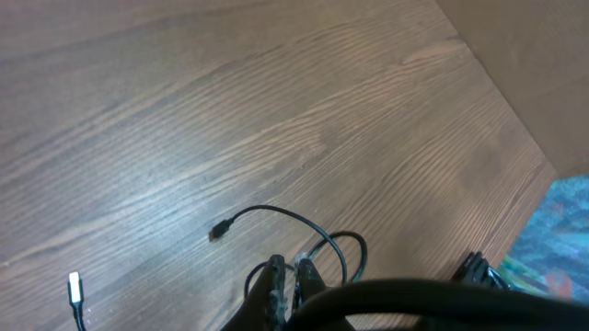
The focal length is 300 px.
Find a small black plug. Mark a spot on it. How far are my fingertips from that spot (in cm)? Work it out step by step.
Where the fingertips would meet: pixel (292, 271), depth: about 9.5 cm
Small black plug: pixel (222, 228), depth: about 37.7 cm
Forward = object depth - fingertip depth = 37.7 - 9.5 = 28.2 cm
Right of the fingertips: about -9.1 cm
Down from the fingertips: about 4.5 cm
Total distance = sqrt(forward^2 + right^2 + down^2) = sqrt(28.2^2 + (-9.1)^2 + 4.5^2) = 30.0 cm
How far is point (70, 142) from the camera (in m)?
0.342
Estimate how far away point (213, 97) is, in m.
0.429
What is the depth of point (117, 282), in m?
0.318
